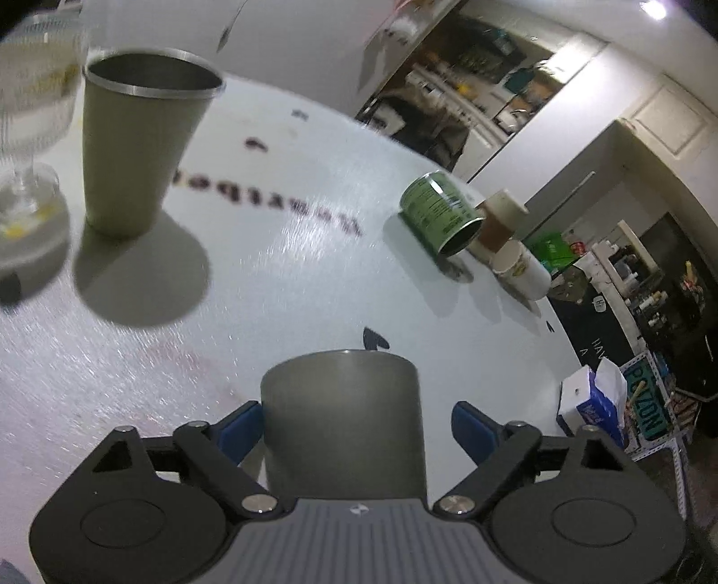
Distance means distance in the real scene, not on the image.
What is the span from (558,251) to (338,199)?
1.867 meters

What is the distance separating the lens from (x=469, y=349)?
1.045 ft

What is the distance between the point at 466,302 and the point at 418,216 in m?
0.112

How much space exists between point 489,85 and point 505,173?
1403mm

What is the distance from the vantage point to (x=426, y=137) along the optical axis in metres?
1.154

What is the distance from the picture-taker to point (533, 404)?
34.3 cm

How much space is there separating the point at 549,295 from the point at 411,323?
159.6 cm

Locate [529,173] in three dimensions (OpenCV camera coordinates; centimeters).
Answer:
(95.6, -86.1, 155.7)

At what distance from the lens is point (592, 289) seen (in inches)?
53.16

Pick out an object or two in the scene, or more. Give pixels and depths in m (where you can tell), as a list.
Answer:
- grey metal cup (343, 418): 0.115 m
- stemmed glass (32, 117)
- tissue box (593, 400): 0.318 m
- upright olive metal tumbler (139, 144): 0.118 m
- green can (442, 216): 0.346 m

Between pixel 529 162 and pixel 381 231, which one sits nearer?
pixel 381 231

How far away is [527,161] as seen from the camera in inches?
61.62

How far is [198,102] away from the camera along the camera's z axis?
11.9 centimetres

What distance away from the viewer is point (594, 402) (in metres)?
0.317

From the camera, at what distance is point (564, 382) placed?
1.318 ft

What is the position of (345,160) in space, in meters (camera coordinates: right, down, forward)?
(-0.017, -0.221, 0.405)

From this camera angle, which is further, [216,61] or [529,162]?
[529,162]

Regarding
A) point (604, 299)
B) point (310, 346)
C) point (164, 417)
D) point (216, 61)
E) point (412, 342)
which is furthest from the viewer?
point (604, 299)
